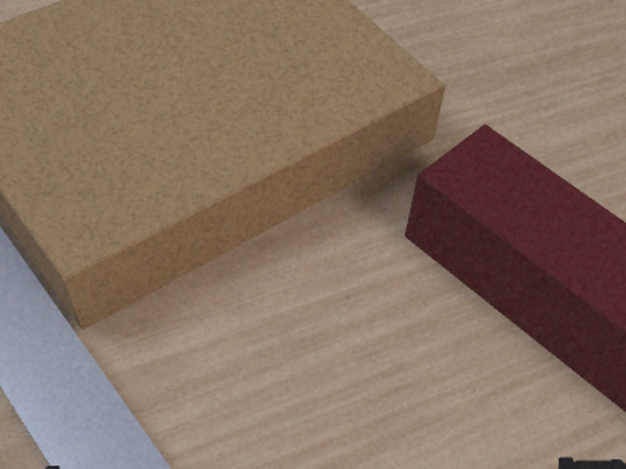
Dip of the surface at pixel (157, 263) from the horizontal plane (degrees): 90
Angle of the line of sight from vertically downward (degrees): 38
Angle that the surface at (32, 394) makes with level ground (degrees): 0
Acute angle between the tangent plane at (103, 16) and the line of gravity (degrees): 90
